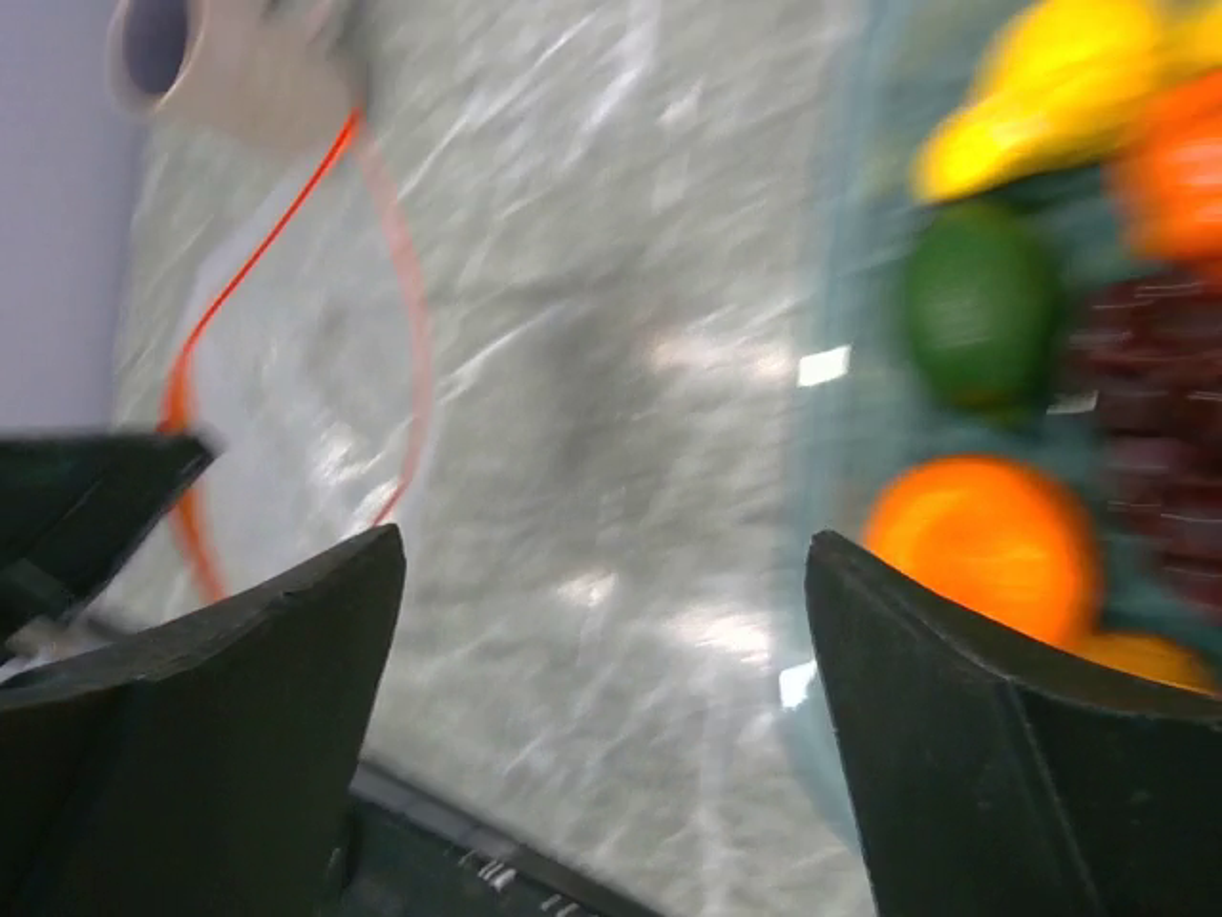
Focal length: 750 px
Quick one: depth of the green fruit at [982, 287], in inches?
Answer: It's about 10.5 inches away.
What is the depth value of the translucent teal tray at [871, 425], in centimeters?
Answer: Its depth is about 34.5 centimeters.
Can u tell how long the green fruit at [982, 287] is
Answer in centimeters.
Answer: It's 7.6 centimeters long.
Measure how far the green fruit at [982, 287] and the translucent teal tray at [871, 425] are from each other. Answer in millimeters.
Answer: They're about 92 millimeters apart.
